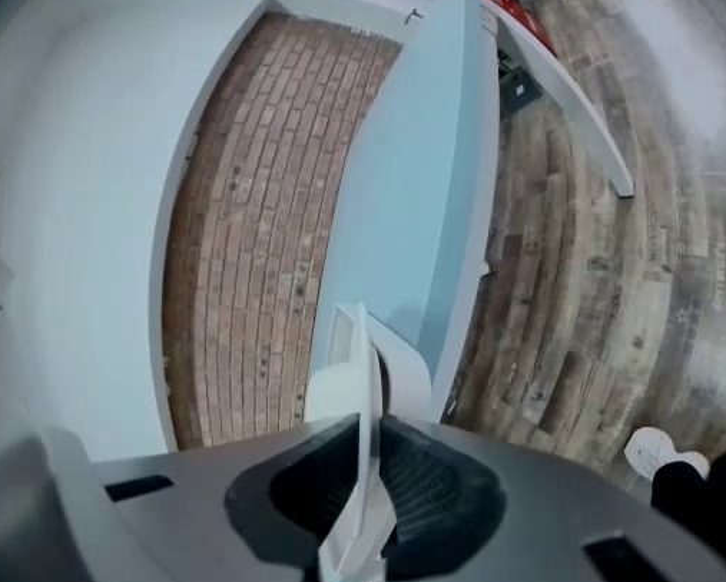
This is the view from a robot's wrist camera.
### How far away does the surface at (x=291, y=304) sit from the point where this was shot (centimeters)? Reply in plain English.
The image puts the surface at (x=291, y=304) at a depth of 91.7 centimeters.

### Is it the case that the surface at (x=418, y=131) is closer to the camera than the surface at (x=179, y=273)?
yep

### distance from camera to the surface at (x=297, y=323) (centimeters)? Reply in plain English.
The surface at (x=297, y=323) is at a depth of 93.1 centimeters.

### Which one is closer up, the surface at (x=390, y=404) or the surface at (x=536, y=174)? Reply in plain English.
Looking at the surface at (x=390, y=404) and the surface at (x=536, y=174), what sits nearer the lens is the surface at (x=390, y=404).

